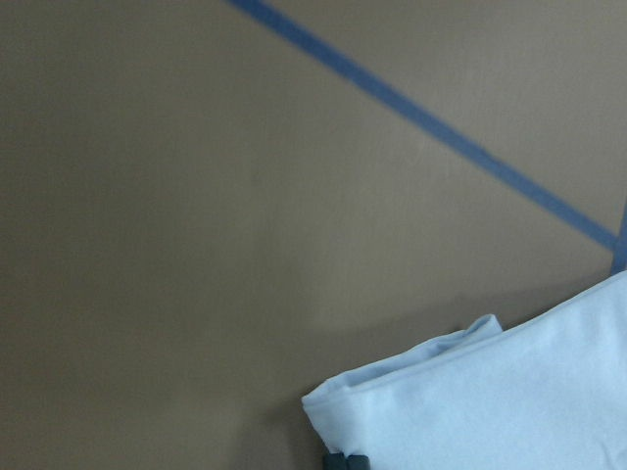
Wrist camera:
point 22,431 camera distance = 19 cm
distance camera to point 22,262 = 20 cm
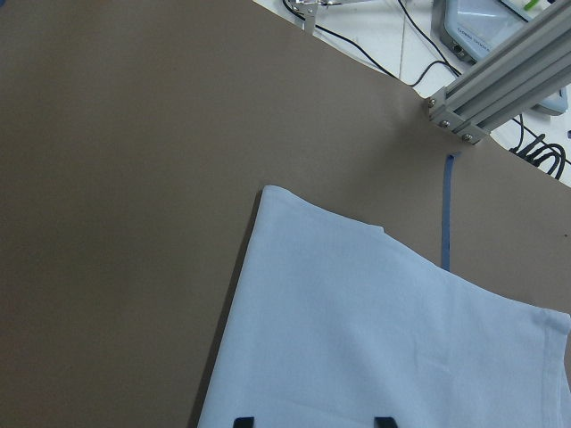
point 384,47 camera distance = 63 cm
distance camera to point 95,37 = 30 cm
